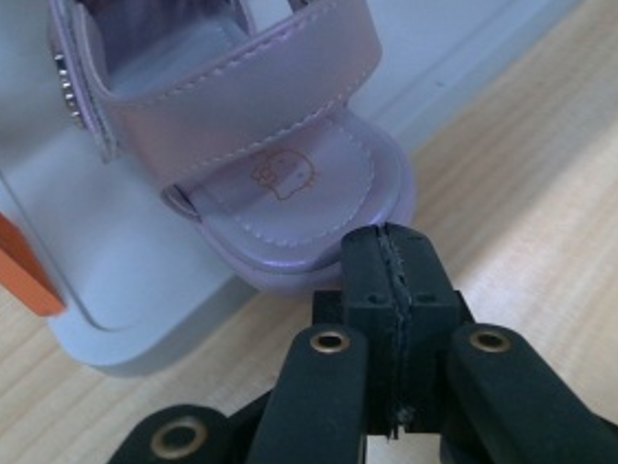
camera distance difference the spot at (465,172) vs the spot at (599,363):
0.035 metres.
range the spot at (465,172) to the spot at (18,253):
0.133 metres.
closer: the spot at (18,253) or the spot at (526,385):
The spot at (526,385).
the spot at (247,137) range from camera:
0.085 metres.
